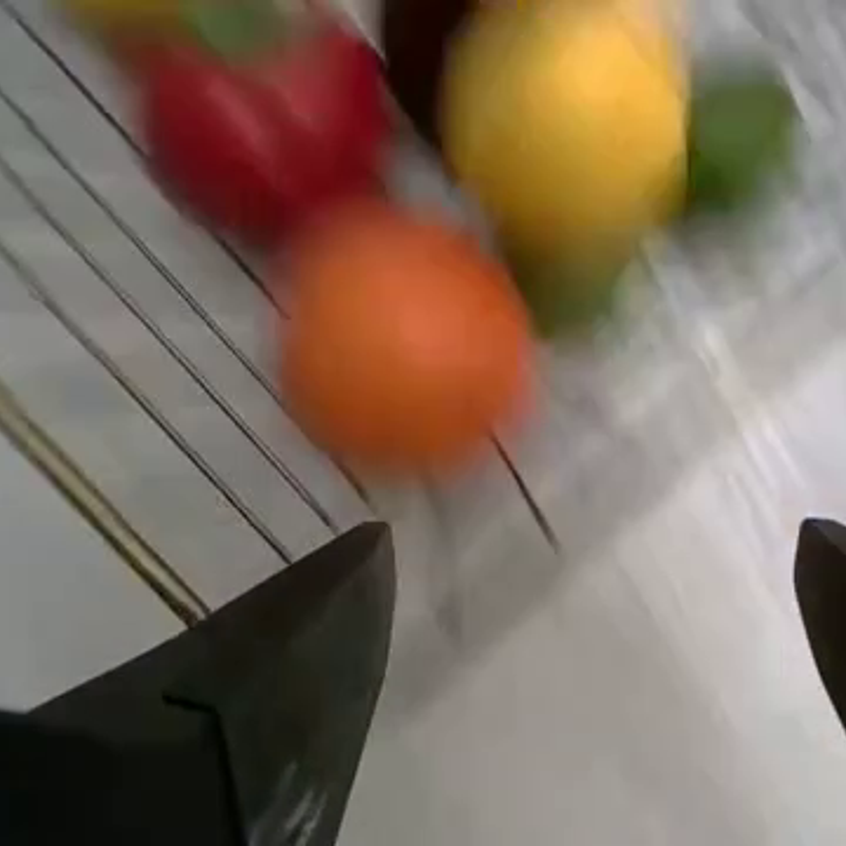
Along the approach vector, what's the offset from the TCP to the yellow lemon located at x=567, y=97 (m)? Reply in plain English.
=> Ignoring sideways offset, the yellow lemon located at x=567, y=97 is ahead of the fingertips along the gripper's pointing direction by 0.098 m.
How far should I advance the hand so its fingertips are level with the reddish pepper (m)? Reply in plain English.
=> Depth-wise, along the approach, the reddish pepper lies in front of the fingers by 0.119 m.
the move, not forward, that aims the claw at the reddish pepper (m)? Reply in plain English.
=> In the wrist camera view, aligning the jaws with the reddish pepper takes a move of 0.079 m to the left and 0.061 m up.
Which way, up or down in its own camera frame, should the end effector shift to point directly at the yellow lemon located at x=567, y=97? Reply in plain English.
=> Pointing the TCP at the yellow lemon located at x=567, y=97 means moving it in the image up.
distance left right from fingers to the yellow lemon located at x=567, y=97 (m)? Reply in plain English.
=> Measured left/right from the fingertips, the yellow lemon located at x=567, y=97 sits 0.002 m to the left.
